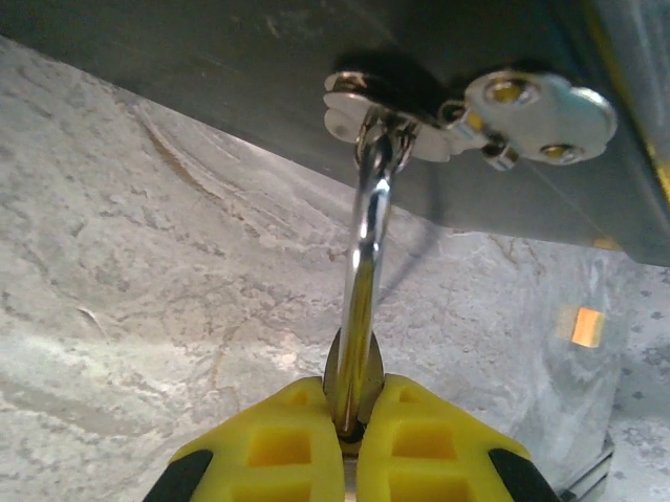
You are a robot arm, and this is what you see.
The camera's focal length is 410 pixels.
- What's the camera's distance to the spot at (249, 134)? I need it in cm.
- 9.9 centimetres
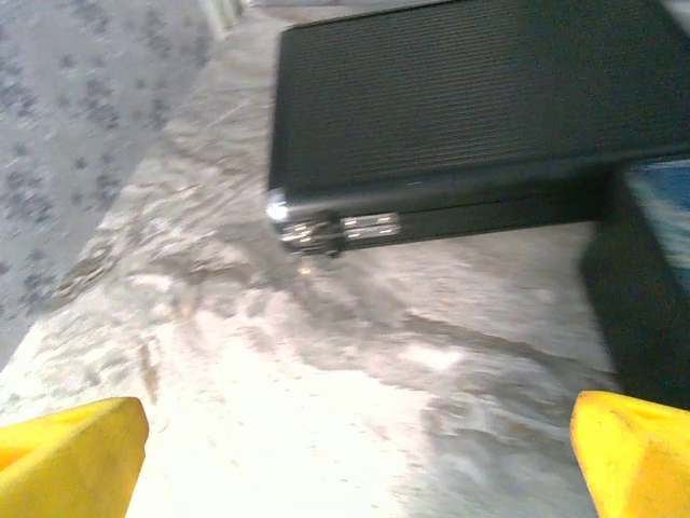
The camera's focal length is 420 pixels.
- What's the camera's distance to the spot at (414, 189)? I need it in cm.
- 25.4 centimetres
